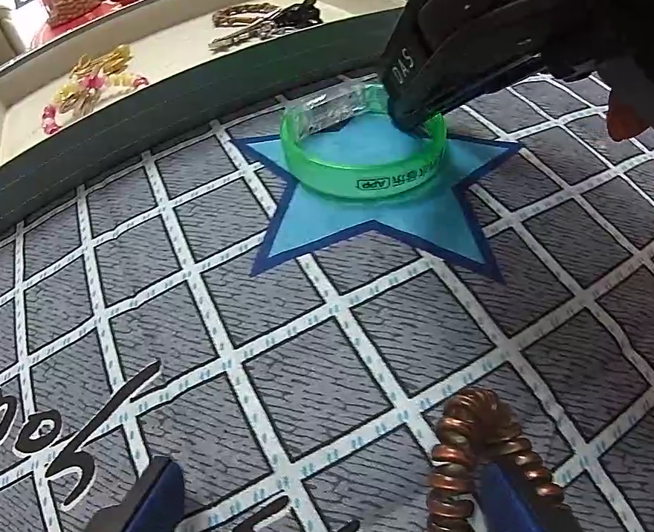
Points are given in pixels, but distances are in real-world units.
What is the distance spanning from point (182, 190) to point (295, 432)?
0.413 ft

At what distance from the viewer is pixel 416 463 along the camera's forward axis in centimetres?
11.6

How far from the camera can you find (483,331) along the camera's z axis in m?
0.142

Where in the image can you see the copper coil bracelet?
(450, 501)

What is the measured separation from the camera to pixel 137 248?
18.0cm

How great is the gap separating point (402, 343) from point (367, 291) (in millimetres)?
23

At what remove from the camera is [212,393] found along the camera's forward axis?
0.135m

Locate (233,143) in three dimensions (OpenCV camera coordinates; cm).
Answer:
(-4.6, -6.2, 22.0)

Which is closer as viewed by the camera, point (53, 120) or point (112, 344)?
point (112, 344)

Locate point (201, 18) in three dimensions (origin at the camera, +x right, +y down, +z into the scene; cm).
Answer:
(-11.0, -22.6, 35.9)

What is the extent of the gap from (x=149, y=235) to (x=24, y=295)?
0.065 m

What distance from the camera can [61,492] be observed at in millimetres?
116

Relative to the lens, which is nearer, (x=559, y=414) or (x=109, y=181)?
(x=559, y=414)

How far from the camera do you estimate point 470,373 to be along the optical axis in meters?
0.133

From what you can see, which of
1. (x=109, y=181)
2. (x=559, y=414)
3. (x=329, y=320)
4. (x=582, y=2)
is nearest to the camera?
(x=582, y=2)

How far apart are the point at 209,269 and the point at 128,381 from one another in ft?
0.168

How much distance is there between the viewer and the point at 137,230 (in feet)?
0.614

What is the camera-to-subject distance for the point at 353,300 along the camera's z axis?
154mm
